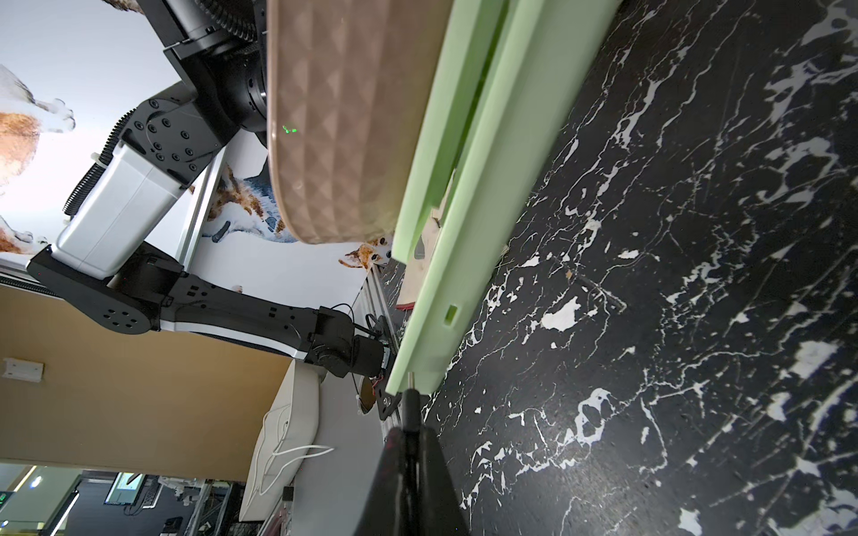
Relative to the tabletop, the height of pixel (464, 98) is 22.2 centimetres.
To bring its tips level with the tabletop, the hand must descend 18.9 centimetres.
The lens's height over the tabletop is 24.8 centimetres.
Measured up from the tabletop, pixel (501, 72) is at 22.0 centimetres.
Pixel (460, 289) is 19.6 centimetres above the tabletop.
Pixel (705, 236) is 0.0 centimetres above the tabletop.
